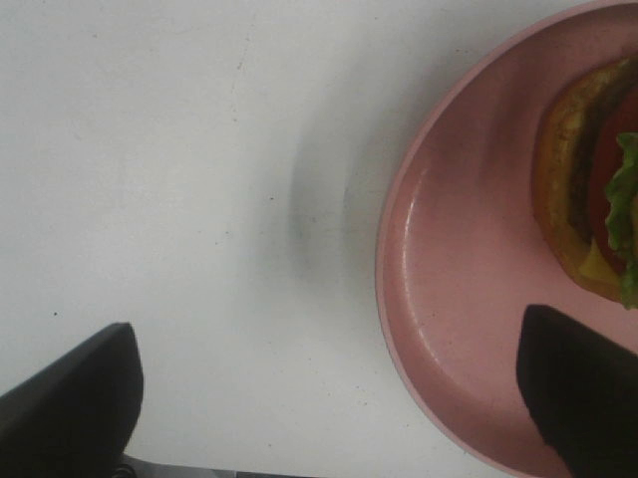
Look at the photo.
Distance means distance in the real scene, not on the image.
Any idea how far the spot at <305, 413> is from the spot at <307, 295>? 58 millimeters.
how far away is the spot at <307, 295> from the camera in this shot 230 millimeters.
The spot at <503, 22> — depth? 220 millimeters.
I want to know how far the spot at <189, 253> is from the spot at <503, 22>. 172 millimeters.
how far away is the spot at <189, 253> from the camera in this shot 221 millimeters.
Find the depth of the spot at <469, 336>. 238 millimeters.
